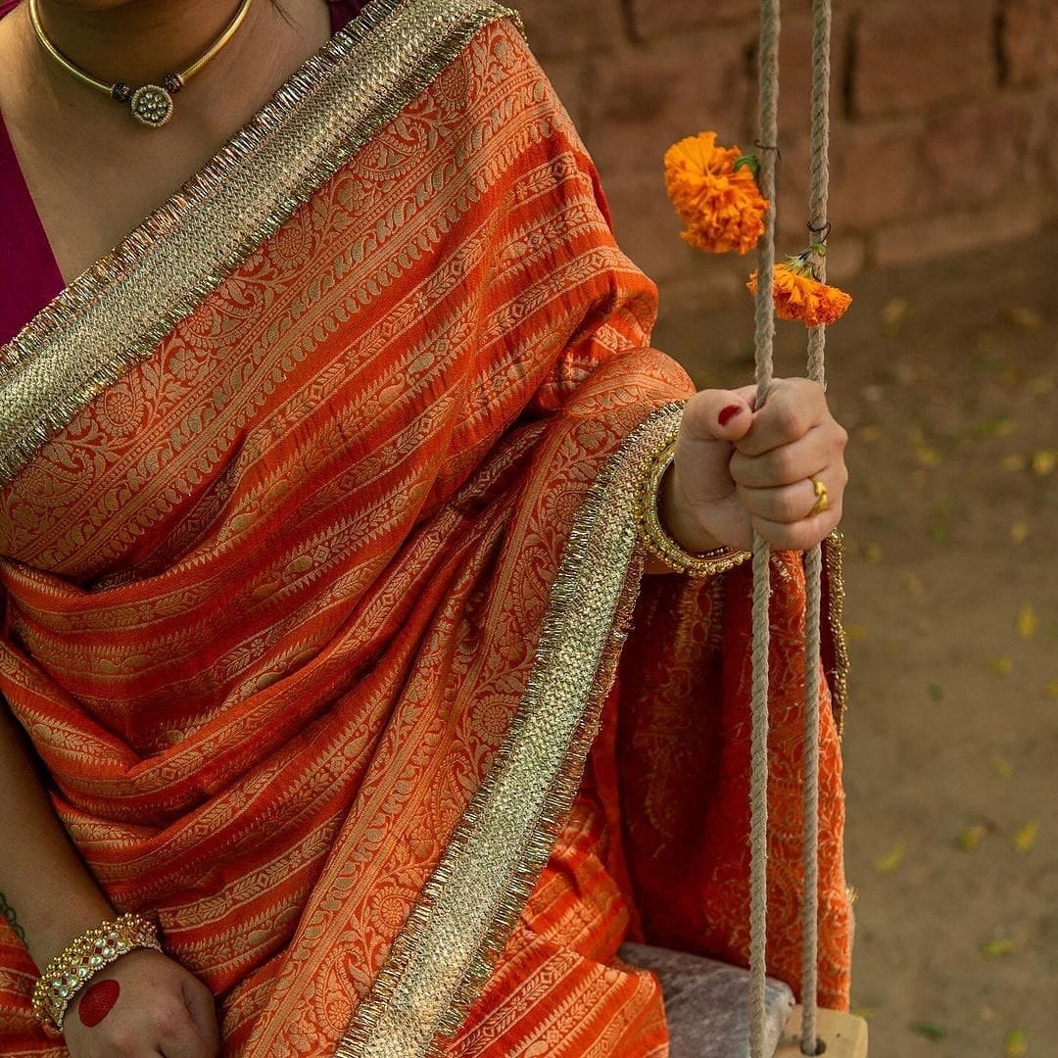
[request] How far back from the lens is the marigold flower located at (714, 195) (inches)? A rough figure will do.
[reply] Estimated at 43 inches.
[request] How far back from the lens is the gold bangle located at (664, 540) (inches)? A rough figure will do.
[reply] Estimated at 50 inches.
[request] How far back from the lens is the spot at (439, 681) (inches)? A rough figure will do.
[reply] Estimated at 52 inches.
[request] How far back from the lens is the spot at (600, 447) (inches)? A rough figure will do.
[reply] Estimated at 51 inches.
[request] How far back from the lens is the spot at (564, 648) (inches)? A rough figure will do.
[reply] Estimated at 51 inches.
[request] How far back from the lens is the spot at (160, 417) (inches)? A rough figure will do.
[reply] Estimated at 51 inches.
